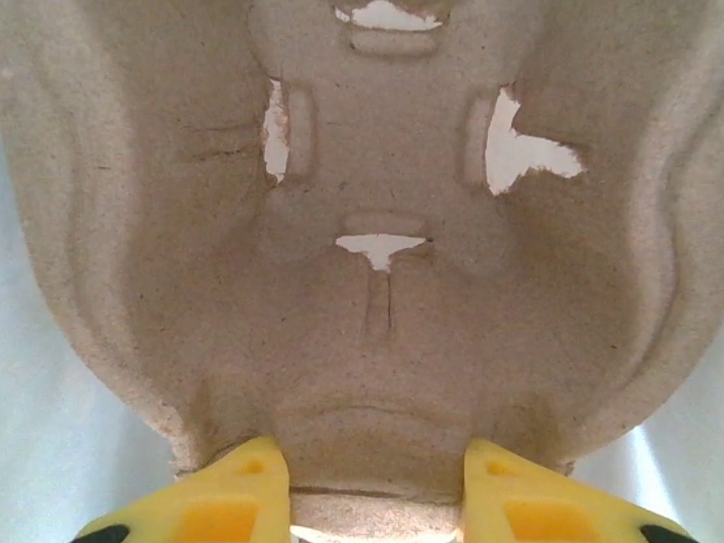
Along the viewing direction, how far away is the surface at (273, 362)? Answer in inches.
3.6 inches
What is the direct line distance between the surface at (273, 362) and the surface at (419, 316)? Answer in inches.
1.1 inches
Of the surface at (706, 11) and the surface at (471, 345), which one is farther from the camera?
the surface at (471, 345)
